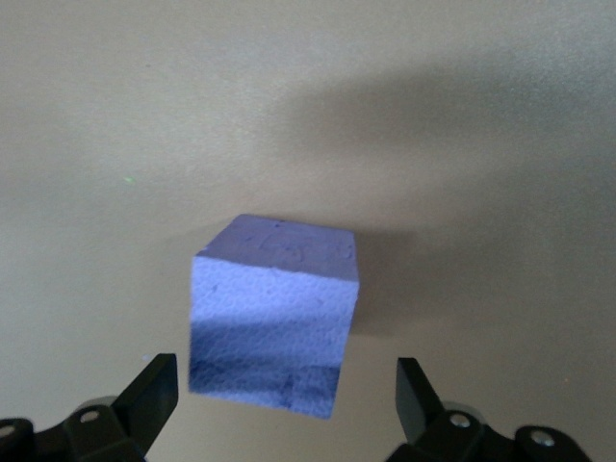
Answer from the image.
distance the loose purple block seen at x=274, y=317 to point x=247, y=96	102 millimetres
point x=67, y=53 or the loose purple block seen at x=274, y=317 farther away	point x=67, y=53
point x=457, y=161 depth	171 millimetres
point x=186, y=420 observed depth	234 millimetres
depth reading for point x=15, y=90	184 millimetres
depth difference (point x=477, y=374 farther than point x=200, y=31)	35 millimetres
depth of point x=247, y=96	173 millimetres
true distance point x=477, y=374 to point x=15, y=90	280 millimetres
